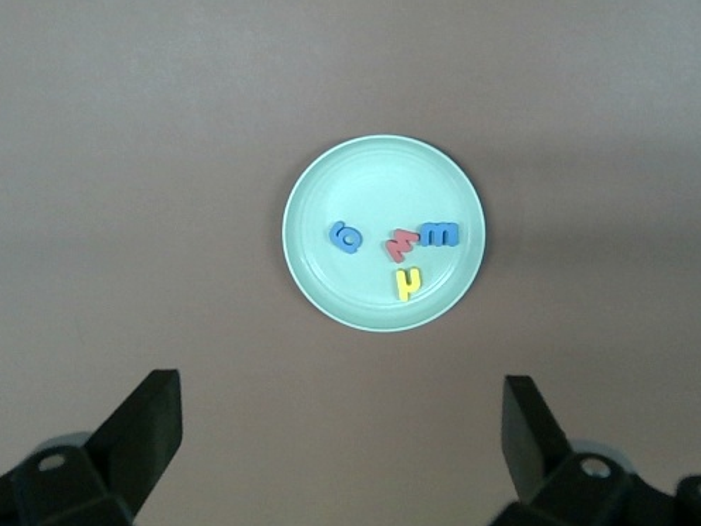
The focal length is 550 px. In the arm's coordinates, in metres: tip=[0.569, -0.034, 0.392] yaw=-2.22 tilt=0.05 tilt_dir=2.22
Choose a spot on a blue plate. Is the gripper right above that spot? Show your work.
Blue plate: pixel (378, 185)
Spot straight below the gripper: (373, 204)
Offset right in the image ≈ 0.006 m
Offset up in the image ≈ 0.020 m
Image right, in the arm's axes = (cos(yaw), sin(yaw)) = (cos(-2.22), sin(-2.22)) = (-0.605, -0.797)
Image up, in the arm's axes = (-sin(yaw), cos(yaw)) = (0.797, -0.605)
Move = offset right · image right + offset up · image up = 0.006 · (-0.605, -0.797) + 0.020 · (0.797, -0.605) = (0.012, -0.017) m
Goal = tip + move = (0.569, -0.034) + (0.012, -0.017) = (0.581, -0.051) m
Distance to move = √(0.012² + (-0.017)²) = 0.021 m
Lined up (within 0.02 m)? 0.021 ≥ 0.02, so no
